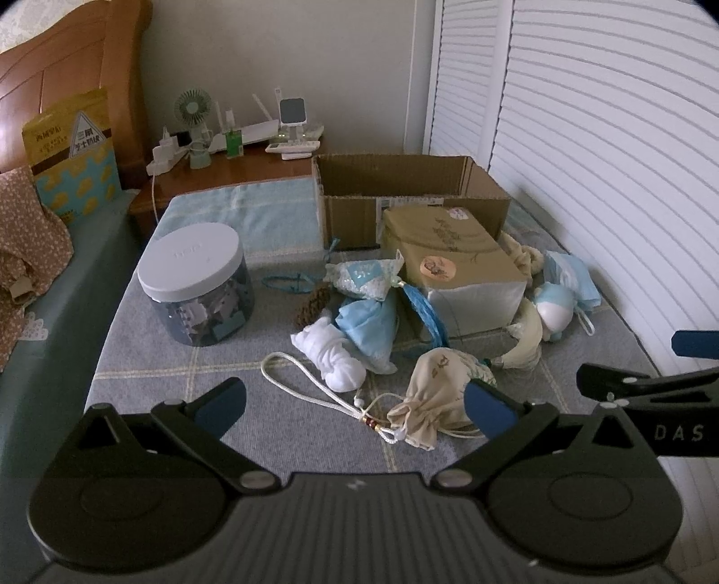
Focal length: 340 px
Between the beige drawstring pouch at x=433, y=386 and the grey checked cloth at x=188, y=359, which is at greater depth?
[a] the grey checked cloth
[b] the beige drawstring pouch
a

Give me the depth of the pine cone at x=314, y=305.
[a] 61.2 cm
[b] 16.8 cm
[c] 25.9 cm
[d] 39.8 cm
c

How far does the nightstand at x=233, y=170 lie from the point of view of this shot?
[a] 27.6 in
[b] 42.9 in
a

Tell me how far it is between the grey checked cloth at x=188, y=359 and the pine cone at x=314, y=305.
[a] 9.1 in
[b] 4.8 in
b

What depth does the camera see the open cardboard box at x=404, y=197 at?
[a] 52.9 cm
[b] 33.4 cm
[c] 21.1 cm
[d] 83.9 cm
b

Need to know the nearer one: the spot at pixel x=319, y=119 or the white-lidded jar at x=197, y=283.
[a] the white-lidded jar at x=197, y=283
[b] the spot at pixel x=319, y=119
a

